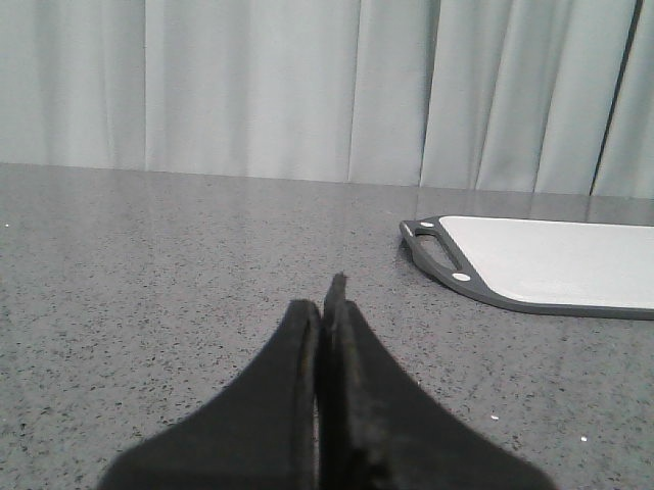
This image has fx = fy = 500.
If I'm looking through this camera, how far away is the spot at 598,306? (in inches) 15.6 in
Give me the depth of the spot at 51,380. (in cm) 27.9 cm
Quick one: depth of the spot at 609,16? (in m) 0.738 m
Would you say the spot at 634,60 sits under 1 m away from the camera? Yes
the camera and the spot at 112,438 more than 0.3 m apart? No
